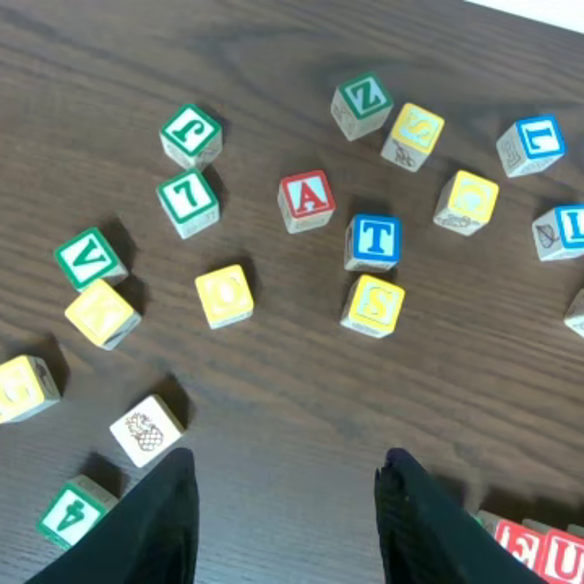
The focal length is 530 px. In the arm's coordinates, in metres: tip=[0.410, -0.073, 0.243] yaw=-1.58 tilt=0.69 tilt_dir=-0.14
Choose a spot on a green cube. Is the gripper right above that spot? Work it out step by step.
Green cube: at (86, 257)
Where the gripper would land: (239, 433)
Offset right in the picture ≈ -0.096 m
Offset up in the picture ≈ 0.104 m
Picture right, in the arm's axes = (cos(yaw), sin(yaw)) = (cos(-1.58), sin(-1.58)) = (-0.009, -1.000)
Picture up, in the arm's axes = (-sin(yaw), cos(yaw)) = (1.000, -0.009)
Move = offset right * picture right + offset up * picture up = -0.096 * (-0.009, -1.000) + 0.104 * (1.000, -0.009) = (0.105, 0.095) m
New position = tip + move = (0.410, -0.073) + (0.105, 0.095) = (0.515, 0.022) m
Length of the move = sqrt(0.105^2 + 0.095^2) = 0.142 m
Lined up (within 0.02 m)? 0.142 >= 0.02, so no
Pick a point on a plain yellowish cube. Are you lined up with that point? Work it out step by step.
Plain yellowish cube: at (104, 317)
Where the gripper would land: (239, 433)
Offset right in the picture ≈ -0.083 m
Offset up in the picture ≈ 0.067 m
Picture right, in the arm's axes = (cos(yaw), sin(yaw)) = (cos(-1.58), sin(-1.58)) = (-0.009, -1.000)
Picture up, in the arm's axes = (-sin(yaw), cos(yaw)) = (1.000, -0.009)
Move = offset right * picture right + offset up * picture up = -0.083 * (-0.009, -1.000) + 0.067 * (1.000, -0.009) = (0.068, 0.082) m
New position = tip + move = (0.410, -0.073) + (0.068, 0.082) = (0.478, 0.009) m
Length of the move = sqrt(0.068^2 + 0.082^2) = 0.107 m
Lined up (within 0.02 m)? 0.107 >= 0.02, so no
